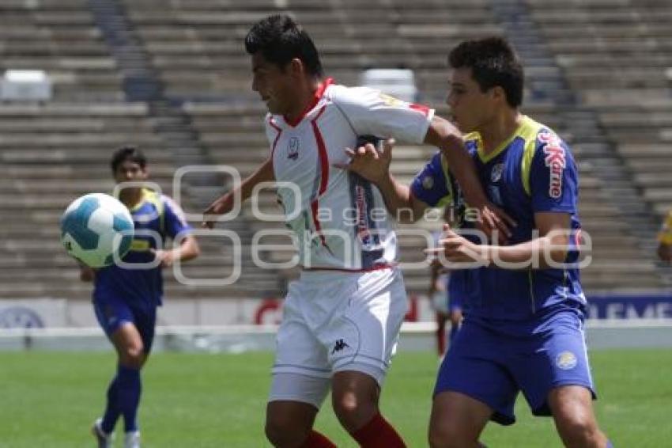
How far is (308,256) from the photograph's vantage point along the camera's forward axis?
15.0 metres

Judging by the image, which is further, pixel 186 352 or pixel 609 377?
pixel 186 352

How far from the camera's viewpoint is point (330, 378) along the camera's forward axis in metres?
14.8

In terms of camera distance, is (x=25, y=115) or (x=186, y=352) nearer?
(x=186, y=352)

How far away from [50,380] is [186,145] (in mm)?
29622

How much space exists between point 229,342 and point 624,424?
28.2 metres

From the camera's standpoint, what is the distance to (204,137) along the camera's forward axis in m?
68.1

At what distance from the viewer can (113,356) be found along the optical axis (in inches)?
1923

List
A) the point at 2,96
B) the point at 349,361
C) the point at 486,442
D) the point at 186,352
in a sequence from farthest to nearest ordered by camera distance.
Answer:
1. the point at 2,96
2. the point at 186,352
3. the point at 486,442
4. the point at 349,361

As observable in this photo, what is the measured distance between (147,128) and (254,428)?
41.9 meters

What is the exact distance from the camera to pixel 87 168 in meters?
66.1

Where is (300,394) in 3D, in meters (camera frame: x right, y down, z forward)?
(-0.17, 0.79, 14.70)

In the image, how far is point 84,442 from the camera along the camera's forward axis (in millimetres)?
24125

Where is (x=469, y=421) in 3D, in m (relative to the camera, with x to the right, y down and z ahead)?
(0.56, 0.83, 13.28)

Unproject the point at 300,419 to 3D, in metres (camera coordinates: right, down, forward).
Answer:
(-0.17, 0.90, 14.65)

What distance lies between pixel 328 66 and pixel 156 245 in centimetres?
4758

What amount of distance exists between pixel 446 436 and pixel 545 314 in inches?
31.3

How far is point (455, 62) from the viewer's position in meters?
13.9

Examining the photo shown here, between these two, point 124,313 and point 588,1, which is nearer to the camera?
point 124,313

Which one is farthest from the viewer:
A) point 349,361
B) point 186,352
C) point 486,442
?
point 186,352

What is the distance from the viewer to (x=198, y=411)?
97.0 ft

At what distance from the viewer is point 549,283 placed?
13.6m

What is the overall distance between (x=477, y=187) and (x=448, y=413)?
971 millimetres
